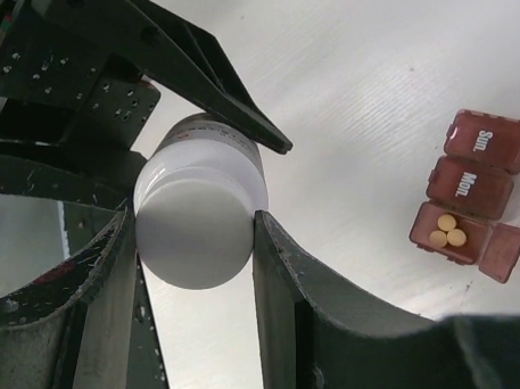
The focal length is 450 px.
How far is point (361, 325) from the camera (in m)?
0.061
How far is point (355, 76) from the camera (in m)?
0.344
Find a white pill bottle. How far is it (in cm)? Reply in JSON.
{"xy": [200, 191], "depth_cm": 13.7}
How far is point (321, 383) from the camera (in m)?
0.060
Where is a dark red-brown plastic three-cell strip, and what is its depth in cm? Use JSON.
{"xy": [486, 148], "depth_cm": 25.1}
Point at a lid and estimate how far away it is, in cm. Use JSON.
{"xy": [498, 259], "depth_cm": 21.9}
